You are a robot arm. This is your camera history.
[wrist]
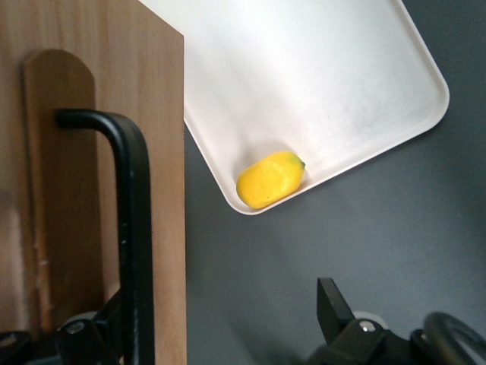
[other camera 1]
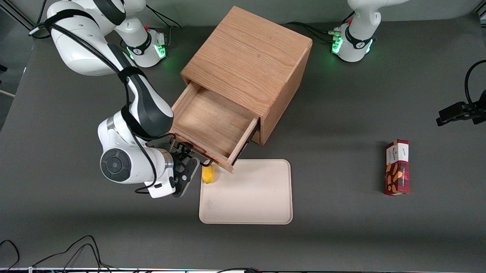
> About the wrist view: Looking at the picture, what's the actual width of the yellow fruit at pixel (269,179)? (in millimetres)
48
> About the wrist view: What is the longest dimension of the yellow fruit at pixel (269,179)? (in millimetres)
81
